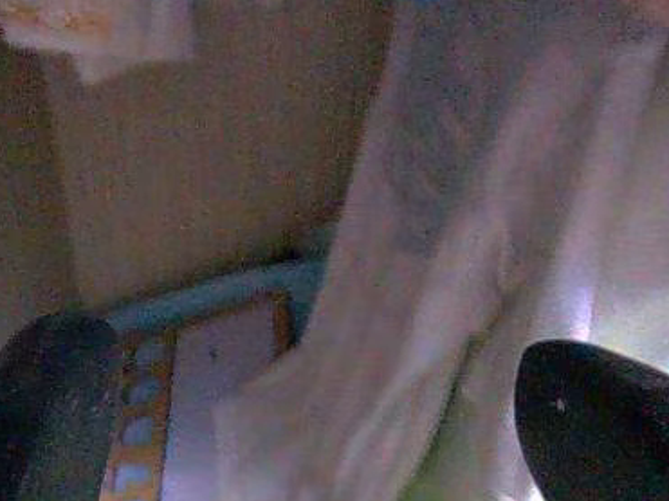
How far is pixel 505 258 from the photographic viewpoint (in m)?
0.237

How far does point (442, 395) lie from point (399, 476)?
0.048 meters

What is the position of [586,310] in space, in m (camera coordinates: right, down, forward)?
(0.066, 0.016, 0.198)

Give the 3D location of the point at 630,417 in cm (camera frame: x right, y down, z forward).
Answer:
(3.1, 1.8, 7.9)

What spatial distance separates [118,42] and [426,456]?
0.248 m

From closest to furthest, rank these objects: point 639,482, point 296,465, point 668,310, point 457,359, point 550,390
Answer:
point 639,482
point 550,390
point 668,310
point 457,359
point 296,465

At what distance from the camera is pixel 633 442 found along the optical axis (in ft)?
0.255

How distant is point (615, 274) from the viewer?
19.3 cm

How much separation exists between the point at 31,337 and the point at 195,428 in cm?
41.3

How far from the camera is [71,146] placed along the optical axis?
0.546 meters

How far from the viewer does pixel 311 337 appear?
0.481 meters

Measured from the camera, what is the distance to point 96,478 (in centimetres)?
8.9

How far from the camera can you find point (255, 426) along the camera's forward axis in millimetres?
471

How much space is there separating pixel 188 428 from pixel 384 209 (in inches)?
8.15

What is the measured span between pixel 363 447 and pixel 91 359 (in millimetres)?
249

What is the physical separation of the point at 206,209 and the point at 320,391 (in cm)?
21.1

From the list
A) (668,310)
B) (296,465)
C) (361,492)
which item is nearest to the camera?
(668,310)

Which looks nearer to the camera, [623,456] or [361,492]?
[623,456]

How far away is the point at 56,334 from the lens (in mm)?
87

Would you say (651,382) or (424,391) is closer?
(651,382)

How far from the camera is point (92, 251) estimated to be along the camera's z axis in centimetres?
60.4

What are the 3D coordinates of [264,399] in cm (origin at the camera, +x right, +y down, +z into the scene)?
(-4.7, 10.0, 48.5)

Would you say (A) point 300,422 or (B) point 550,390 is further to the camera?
(A) point 300,422
